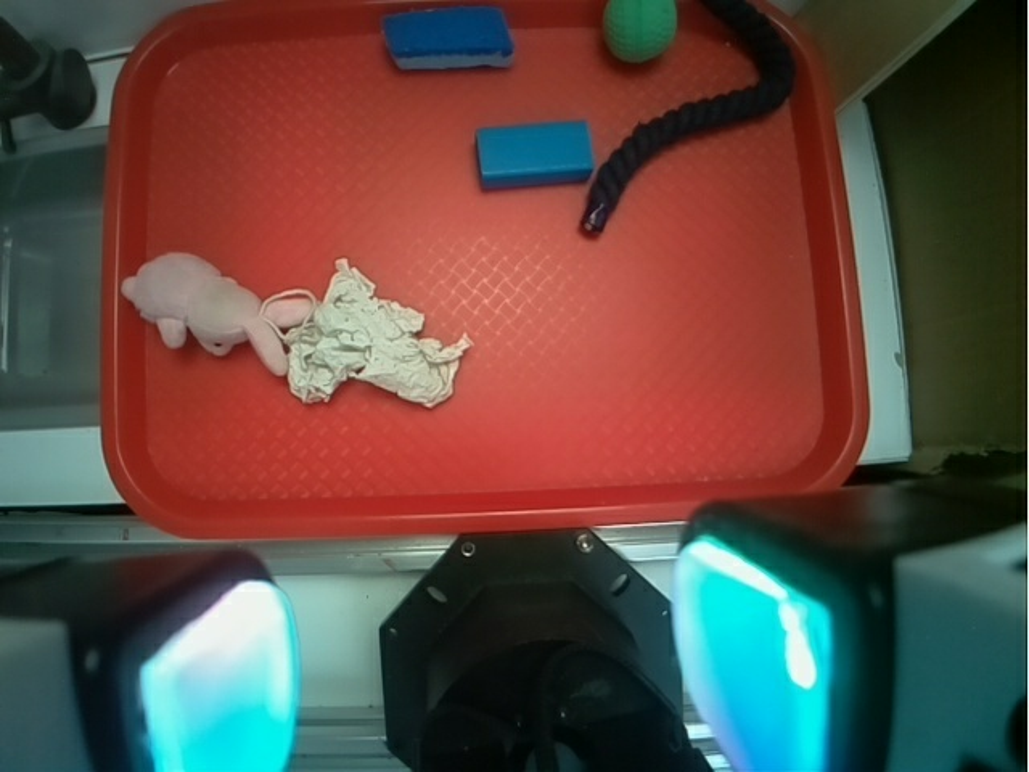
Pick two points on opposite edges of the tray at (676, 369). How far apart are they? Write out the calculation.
Actual size ~ 40.3 cm
Edges: (105, 269), (854, 269)
Size in the image = 854 - 105 = 749 px
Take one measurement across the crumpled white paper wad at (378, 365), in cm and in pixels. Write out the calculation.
Actual size ~ 7.6 cm
Edges: (309, 320), (438, 404)
Size in the image = sqrt((438 - 309)**2 + (404 - 320)**2) = 154 px
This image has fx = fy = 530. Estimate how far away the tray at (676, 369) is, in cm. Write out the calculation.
Distance = focal length * actual size / size in the image = 530 * 40.3 / 749 = 28.5 cm
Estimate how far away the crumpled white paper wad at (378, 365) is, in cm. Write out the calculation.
Distance = focal length * actual size / size in the image = 530 * 7.6 / 154 = 26.2 cm
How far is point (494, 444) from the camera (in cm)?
28.1
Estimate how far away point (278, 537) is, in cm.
26.7
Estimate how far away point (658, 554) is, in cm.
28.0
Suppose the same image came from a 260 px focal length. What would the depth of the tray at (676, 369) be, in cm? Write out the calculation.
Distance = focal length * actual size / size in the image = 260 * 40.3 / 749 = 14.0 cm
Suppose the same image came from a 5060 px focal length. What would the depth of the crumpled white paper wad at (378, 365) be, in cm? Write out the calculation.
Distance = focal length * actual size / size in the image = 5060 * 7.6 / 154 = 249.7 cm
